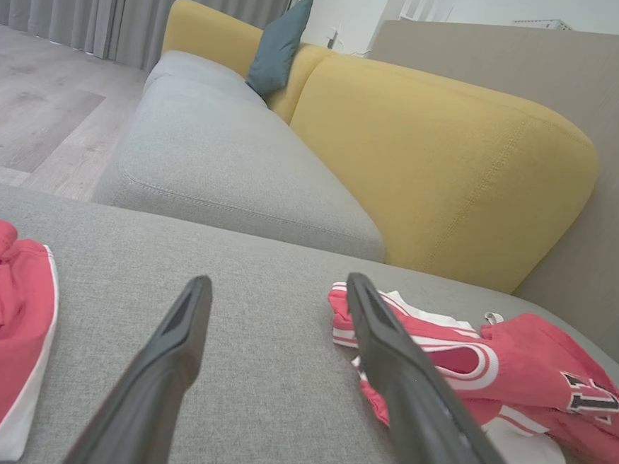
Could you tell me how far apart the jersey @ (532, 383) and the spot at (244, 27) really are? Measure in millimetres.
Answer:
2765 mm
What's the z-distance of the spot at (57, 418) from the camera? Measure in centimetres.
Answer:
15.7 cm
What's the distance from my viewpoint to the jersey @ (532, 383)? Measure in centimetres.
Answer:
23.3 cm
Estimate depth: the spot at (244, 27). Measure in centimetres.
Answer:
245.8 cm
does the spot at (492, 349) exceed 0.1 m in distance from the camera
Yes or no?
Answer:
Yes
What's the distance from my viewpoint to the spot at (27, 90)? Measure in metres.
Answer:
1.588 m
